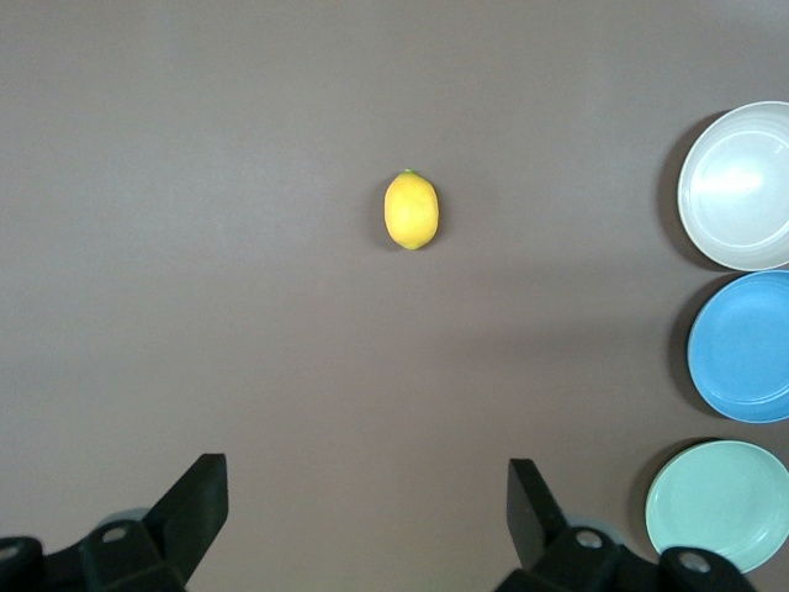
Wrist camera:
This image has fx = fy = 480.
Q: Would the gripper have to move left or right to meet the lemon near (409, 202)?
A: Looks like right.
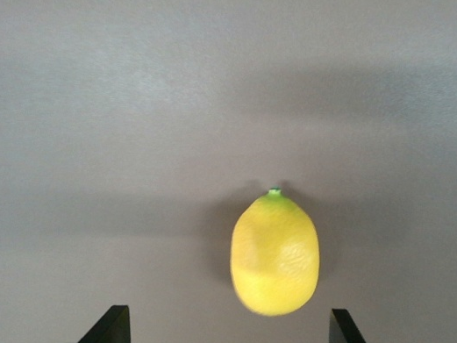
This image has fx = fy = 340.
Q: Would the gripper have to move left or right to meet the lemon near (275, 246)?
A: Looks like right.
